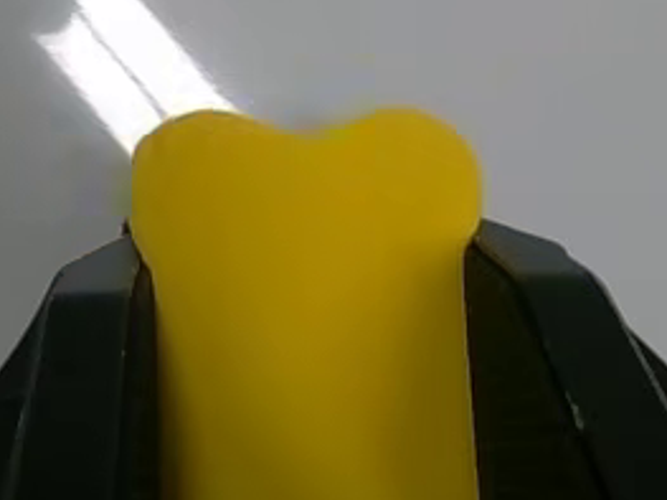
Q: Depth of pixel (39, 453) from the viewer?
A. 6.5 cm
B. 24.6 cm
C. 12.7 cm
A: A
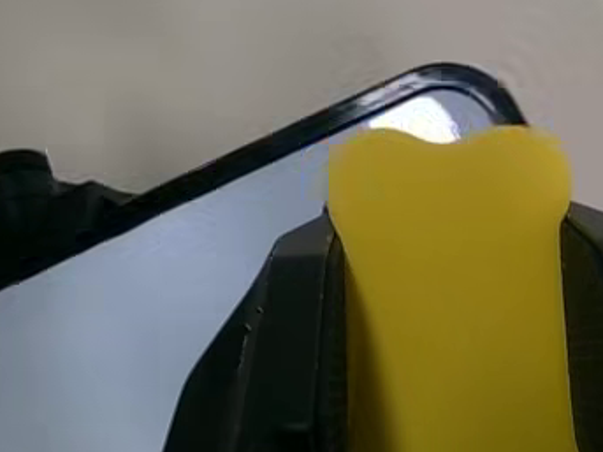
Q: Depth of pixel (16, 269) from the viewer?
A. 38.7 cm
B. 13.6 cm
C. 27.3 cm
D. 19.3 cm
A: B
